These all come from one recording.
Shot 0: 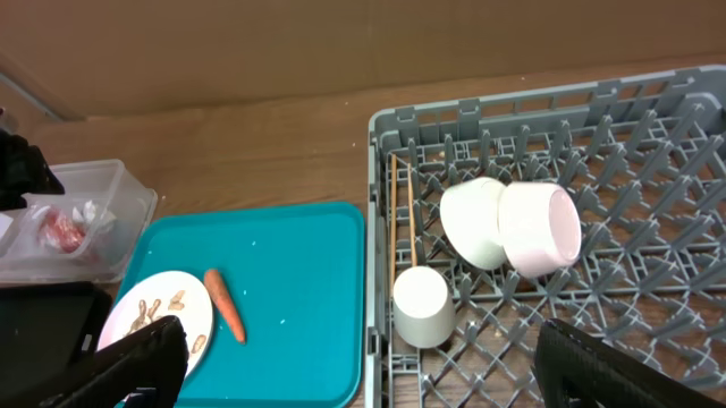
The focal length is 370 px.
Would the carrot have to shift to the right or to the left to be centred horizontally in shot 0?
Right
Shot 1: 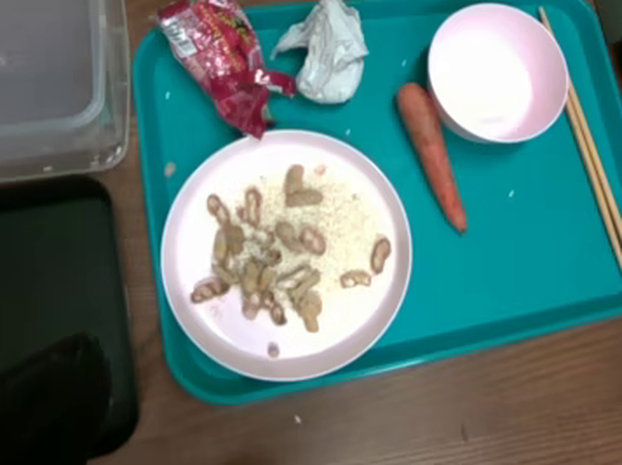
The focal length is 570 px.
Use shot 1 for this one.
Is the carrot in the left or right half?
Right
